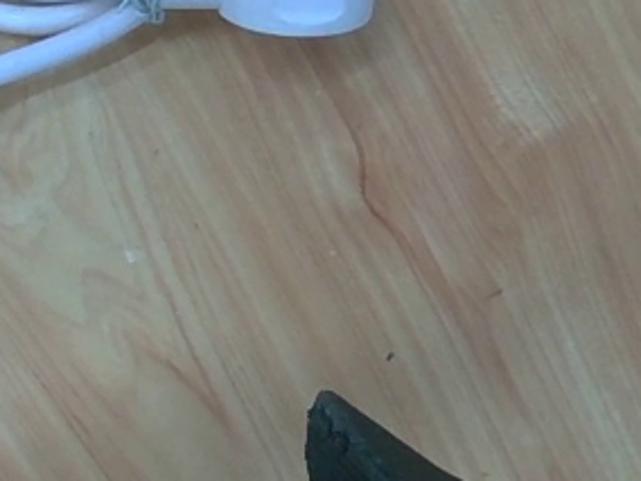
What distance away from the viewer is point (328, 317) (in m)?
0.260

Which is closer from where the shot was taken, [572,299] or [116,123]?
[116,123]

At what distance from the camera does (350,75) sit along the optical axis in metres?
0.256

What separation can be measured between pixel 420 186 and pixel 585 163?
1.69 inches

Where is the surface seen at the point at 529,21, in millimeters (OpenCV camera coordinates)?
(51, -55, 264)

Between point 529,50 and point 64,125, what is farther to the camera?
point 529,50

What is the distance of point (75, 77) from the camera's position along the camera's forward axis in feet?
0.795

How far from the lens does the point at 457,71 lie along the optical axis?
0.261m

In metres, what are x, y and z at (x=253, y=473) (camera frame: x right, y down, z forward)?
(-0.018, 0.062, 0.260)

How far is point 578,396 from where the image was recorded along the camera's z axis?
27.5 cm

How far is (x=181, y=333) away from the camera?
0.830 ft

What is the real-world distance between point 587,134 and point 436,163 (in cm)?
4.0

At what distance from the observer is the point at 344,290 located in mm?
260

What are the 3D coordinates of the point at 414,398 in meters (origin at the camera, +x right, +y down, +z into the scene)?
(0.024, 0.042, 0.266)

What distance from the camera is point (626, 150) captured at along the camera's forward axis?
0.271 metres

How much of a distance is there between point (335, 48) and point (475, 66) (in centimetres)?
3.6

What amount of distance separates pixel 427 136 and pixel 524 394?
0.073m

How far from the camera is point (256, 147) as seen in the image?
0.829 ft

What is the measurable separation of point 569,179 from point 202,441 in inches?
4.62

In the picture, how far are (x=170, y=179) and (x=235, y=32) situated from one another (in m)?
0.040

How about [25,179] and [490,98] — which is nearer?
[25,179]
